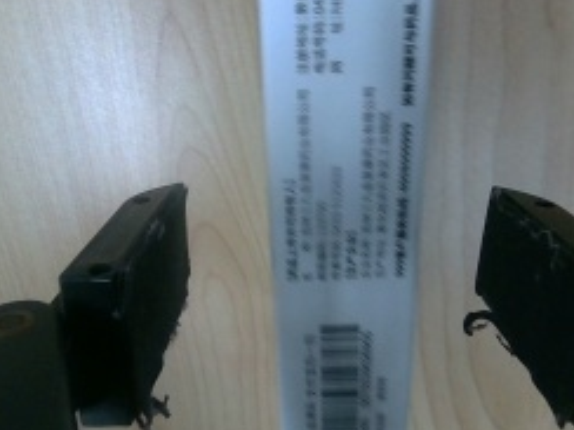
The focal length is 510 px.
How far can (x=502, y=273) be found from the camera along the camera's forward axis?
0.094m

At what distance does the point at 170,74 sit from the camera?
17.3 cm

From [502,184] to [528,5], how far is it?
0.064 meters

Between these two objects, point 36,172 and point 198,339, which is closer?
point 36,172

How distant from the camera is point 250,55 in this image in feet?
0.566

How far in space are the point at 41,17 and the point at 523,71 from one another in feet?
0.543

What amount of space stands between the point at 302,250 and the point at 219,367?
13.2 cm

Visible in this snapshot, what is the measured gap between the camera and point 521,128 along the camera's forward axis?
0.188m

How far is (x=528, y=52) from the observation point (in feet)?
0.581

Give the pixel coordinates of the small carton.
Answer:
(344, 153)

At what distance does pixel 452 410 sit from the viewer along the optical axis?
238 millimetres

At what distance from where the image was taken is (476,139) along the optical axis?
0.188 meters

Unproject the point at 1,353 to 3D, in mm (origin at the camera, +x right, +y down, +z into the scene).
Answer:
(-34, 17, 62)

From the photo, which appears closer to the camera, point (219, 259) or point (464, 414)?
point (219, 259)

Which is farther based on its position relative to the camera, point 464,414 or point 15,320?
point 464,414

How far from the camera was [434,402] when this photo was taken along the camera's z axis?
236mm

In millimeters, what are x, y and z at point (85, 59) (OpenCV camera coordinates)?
(-68, -52, 170)
